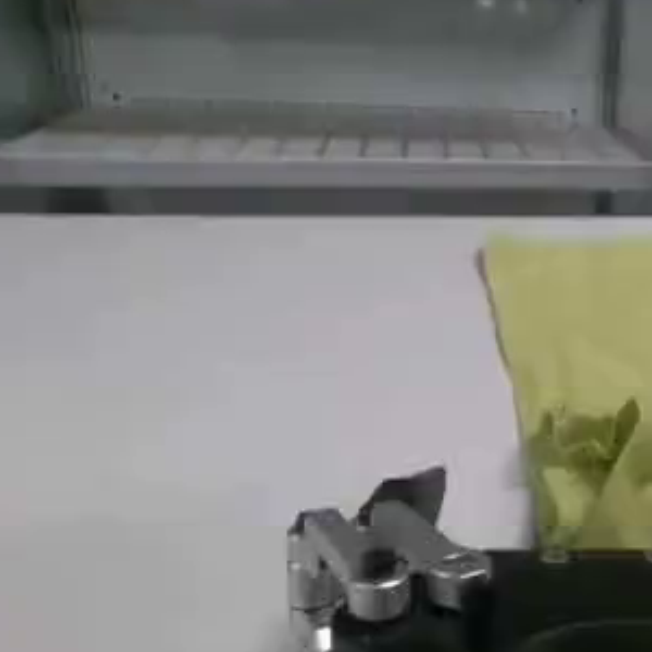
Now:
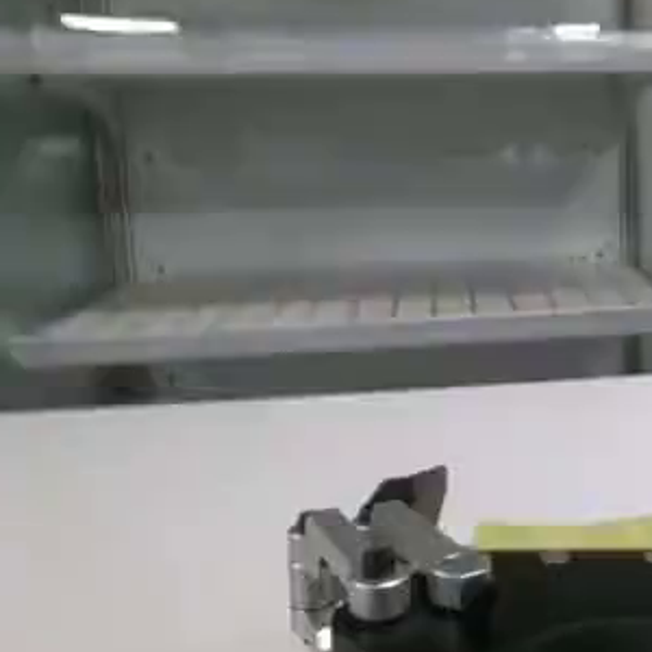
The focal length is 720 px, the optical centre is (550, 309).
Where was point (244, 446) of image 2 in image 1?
[217, 258]
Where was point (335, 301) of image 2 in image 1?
[303, 137]
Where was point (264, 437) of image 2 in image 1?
[236, 252]
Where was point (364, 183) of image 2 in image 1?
[332, 17]
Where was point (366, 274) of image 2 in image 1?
[333, 115]
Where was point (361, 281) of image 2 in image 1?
[329, 122]
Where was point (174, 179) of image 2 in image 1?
out of view
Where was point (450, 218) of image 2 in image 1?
[423, 62]
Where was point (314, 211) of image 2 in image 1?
[279, 44]
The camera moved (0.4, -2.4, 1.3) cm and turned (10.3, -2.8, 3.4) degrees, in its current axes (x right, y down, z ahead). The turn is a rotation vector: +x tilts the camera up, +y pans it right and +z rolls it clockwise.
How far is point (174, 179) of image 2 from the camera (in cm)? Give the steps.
Match in image 1: out of view, so can't triangulate
Depth by eye ≈ 122.2 cm
